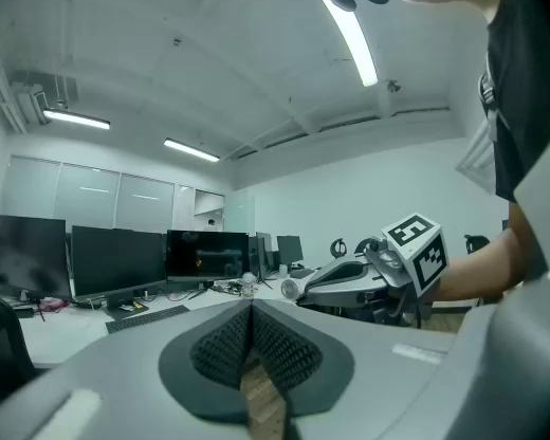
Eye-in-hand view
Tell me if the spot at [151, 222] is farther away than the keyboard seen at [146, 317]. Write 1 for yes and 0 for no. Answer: 1
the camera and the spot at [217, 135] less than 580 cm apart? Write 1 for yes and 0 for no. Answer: 1
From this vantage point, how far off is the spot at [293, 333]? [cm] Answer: about 6.9 cm
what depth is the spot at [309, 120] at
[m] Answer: about 2.983 m
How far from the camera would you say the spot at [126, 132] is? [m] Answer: about 2.213 m
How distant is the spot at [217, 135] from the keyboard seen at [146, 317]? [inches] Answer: about 156.2 in
